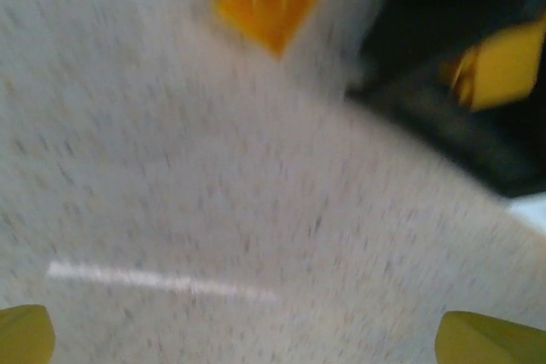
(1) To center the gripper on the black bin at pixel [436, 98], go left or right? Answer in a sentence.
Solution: The black bin at pixel [436, 98] lies to the gripper's right.
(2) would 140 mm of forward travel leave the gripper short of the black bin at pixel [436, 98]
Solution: Nope
